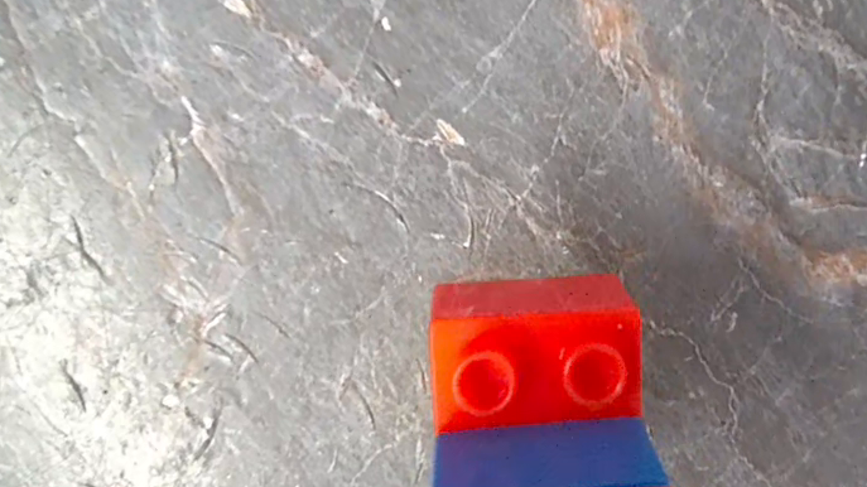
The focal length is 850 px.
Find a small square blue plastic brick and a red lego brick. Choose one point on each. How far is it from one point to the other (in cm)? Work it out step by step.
Small square blue plastic brick: at (567, 454), depth ≈ 11.4 cm
Red lego brick: at (533, 345), depth ≈ 12.5 cm
Gap across the image ≈ 1.3 cm
Depth gap = 12.5 - 11.4 = 1.1 cm
Total distance = √(gap across the image² + depth gap²) = √(1.3² + 1.1²) = 1.7 cm
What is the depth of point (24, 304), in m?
0.173
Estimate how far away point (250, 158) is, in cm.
17.2
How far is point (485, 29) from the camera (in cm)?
17.2
